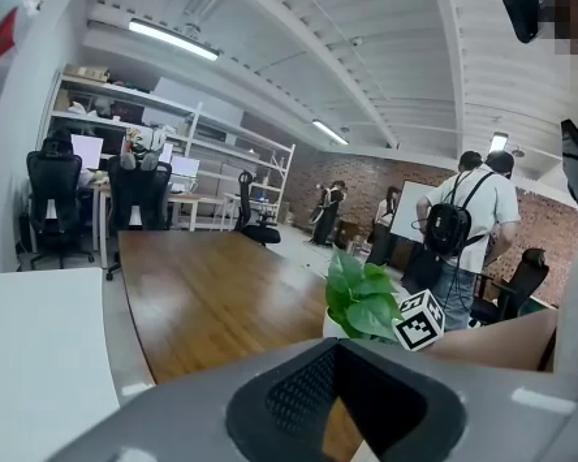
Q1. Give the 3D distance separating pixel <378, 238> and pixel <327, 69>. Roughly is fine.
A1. They're about 265 cm apart.

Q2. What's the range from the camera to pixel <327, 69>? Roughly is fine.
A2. Roughly 210 cm.

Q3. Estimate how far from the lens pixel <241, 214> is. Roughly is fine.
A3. That's 242 cm.

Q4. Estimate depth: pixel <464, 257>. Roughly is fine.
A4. Looks like 76 cm.

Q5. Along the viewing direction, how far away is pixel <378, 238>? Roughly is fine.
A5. Maybe 310 cm.

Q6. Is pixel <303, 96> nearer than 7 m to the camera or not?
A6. Yep.

